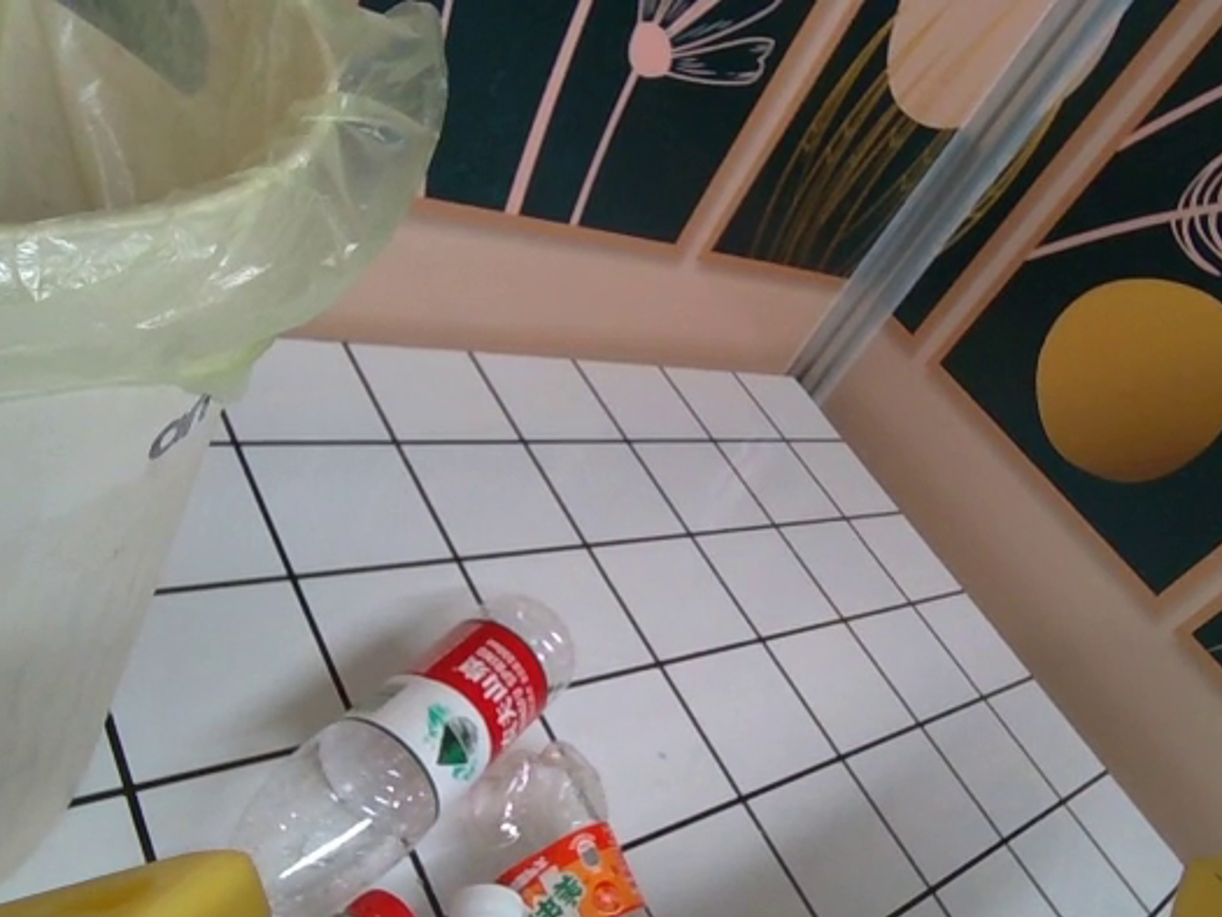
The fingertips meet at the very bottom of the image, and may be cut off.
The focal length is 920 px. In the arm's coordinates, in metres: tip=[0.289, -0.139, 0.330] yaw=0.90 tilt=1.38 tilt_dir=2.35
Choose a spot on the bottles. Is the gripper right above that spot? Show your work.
Bottles: pixel (443, 720)
Spot straight below the gripper: below the image
Gap right in the image ≈ 0.010 m
Gap up in the image ≈ 0.216 m
Image right, in the arm's axes = (cos(yaw), sin(yaw)) = (cos(0.90), sin(0.90)) = (0.622, 0.783)
Image up, in the arm's axes = (-sin(yaw), cos(yaw)) = (-0.783, 0.622)
Move = gap right · image right + gap up · image up = 0.010 · (0.622, 0.783) + 0.216 · (-0.783, 0.622) = (-0.163, 0.142) m
Goal = tip + move = (0.289, -0.139) + (-0.163, 0.142) = (0.126, 0.003) m
Length of the move = √((-0.163)² + 0.142²) = 0.216 m
Lined up (within 0.02 m)? 0.216 ≥ 0.02, so no
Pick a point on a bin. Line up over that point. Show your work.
Bin: pixel (82, 583)
Spot straight below the gripper: below the image
Gap right in the image ≈ -0.104 m
Gap up in the image ≈ 0.118 m
Image right, in the arm's axes = (cos(yaw), sin(yaw)) = (cos(0.90), sin(0.90)) = (0.622, 0.783)
Image up, in the arm's axes = (-sin(yaw), cos(yaw)) = (-0.783, 0.622)
Move = gap right · image right + gap up · image up = -0.104 · (0.622, 0.783) + 0.118 · (-0.783, 0.622) = (-0.157, -0.008) m
Goal = tip + move = (0.289, -0.139) + (-0.157, -0.008) = (0.132, -0.147) m
Length of the move = √((-0.157)² + (-0.008)²) = 0.157 m
Lined up before moving (within 0.02 m)? 0.157 ≥ 0.02, so no
